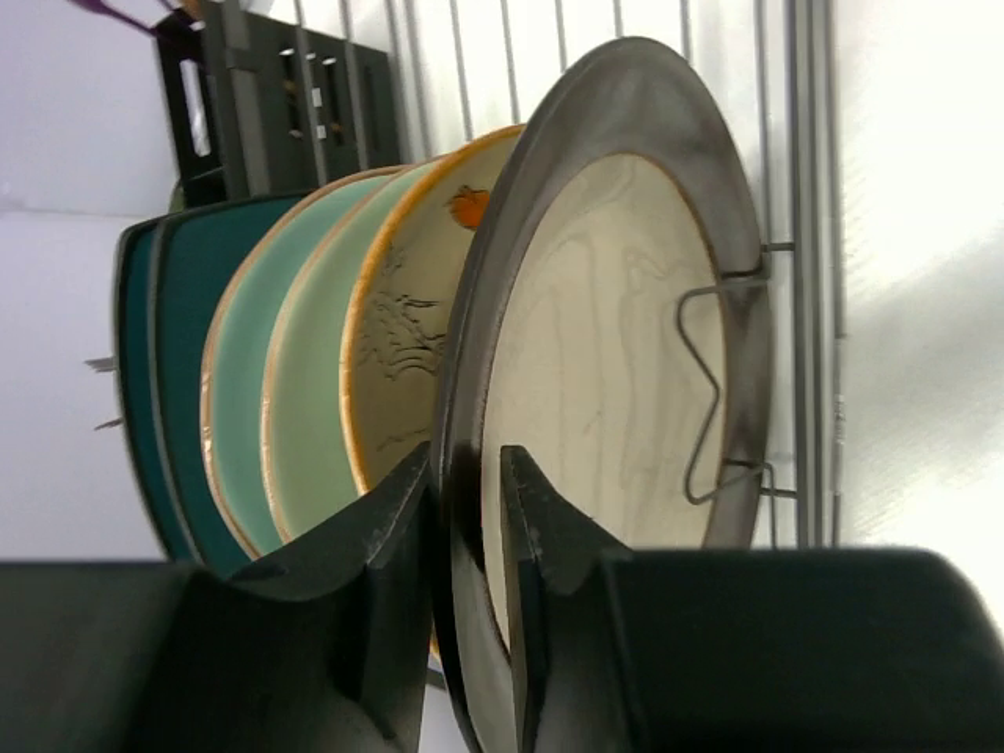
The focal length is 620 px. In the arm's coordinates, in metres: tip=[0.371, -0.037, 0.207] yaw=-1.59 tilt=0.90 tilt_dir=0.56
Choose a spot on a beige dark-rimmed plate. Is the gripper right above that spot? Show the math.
Beige dark-rimmed plate: at (612, 363)
Spot straight below the gripper: (703, 368)
Gap right in the picture ≈ 0.009 m, ignoring height (the point only appears left of the landing spot because of the viewpoint)
Gap up in the picture ≈ 0.017 m
Picture right, in the arm's axes = (cos(yaw), sin(yaw)) = (cos(-1.59), sin(-1.59)) = (-0.019, -1.000)
Picture up, in the arm's axes = (-sin(yaw), cos(yaw)) = (1.000, -0.019)
Move = gap right × picture right + gap up × picture up = 0.009 × (-0.019, -1.000) + 0.017 × (1.000, -0.019) = (0.017, -0.009) m
Goal = tip + move = (0.371, -0.037) + (0.017, -0.009) = (0.388, -0.046) m
Length of the move = √(0.017² + (-0.009)²) = 0.019 m
Lined up (within 0.02 m)? 0.019 < 0.02, so yes
